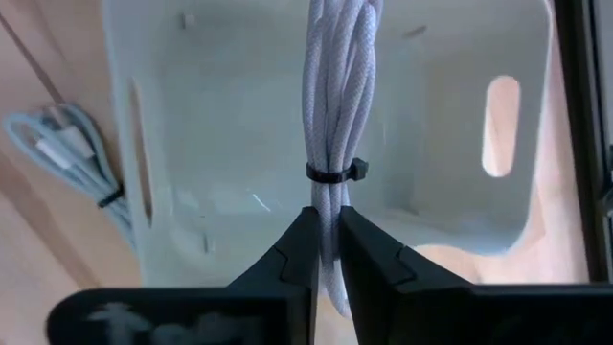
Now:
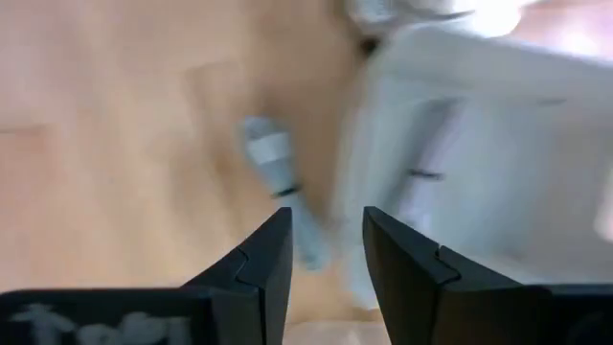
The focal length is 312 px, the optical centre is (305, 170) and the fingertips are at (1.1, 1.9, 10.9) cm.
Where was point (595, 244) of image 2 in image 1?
[486, 184]
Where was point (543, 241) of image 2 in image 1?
[438, 187]
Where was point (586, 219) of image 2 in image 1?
[472, 157]
